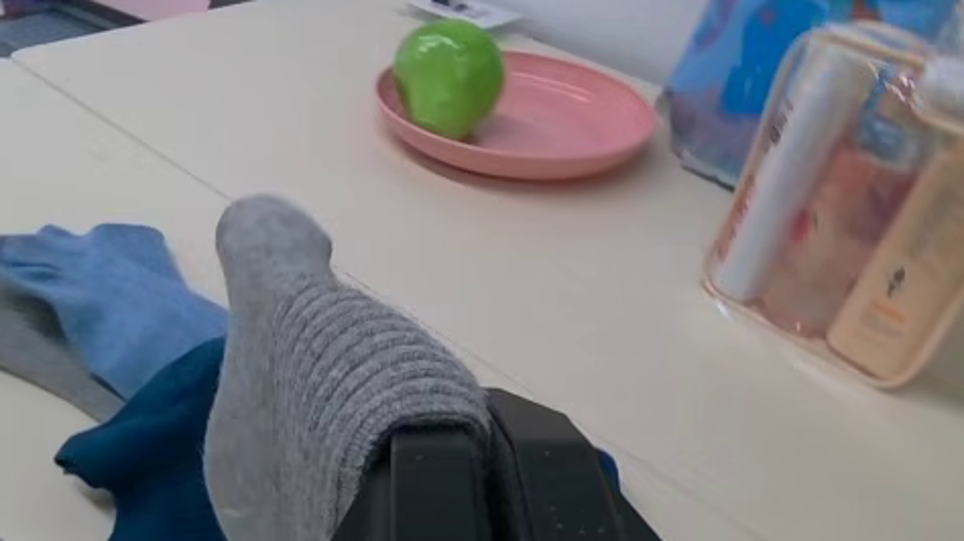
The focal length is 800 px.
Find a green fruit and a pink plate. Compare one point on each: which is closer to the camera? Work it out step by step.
Green fruit: at (450, 70), depth ≈ 50.9 cm
Pink plate: at (535, 125), depth ≈ 57.2 cm
Depths: 50.9 < 57.2
Answer: green fruit
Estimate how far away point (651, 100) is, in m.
0.649
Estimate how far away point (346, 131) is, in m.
0.536
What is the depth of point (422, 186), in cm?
48.8
